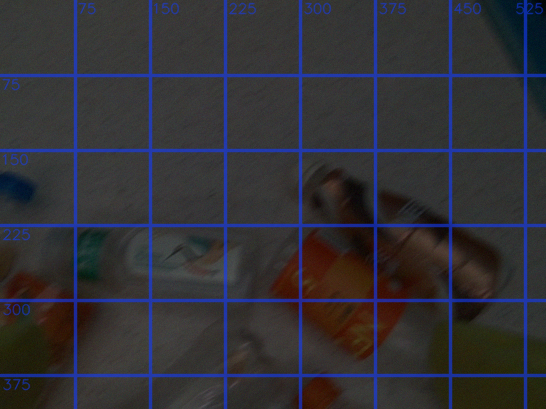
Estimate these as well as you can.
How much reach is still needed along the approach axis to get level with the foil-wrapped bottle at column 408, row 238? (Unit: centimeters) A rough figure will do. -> approximately 15 cm
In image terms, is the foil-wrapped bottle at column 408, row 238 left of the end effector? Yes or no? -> no
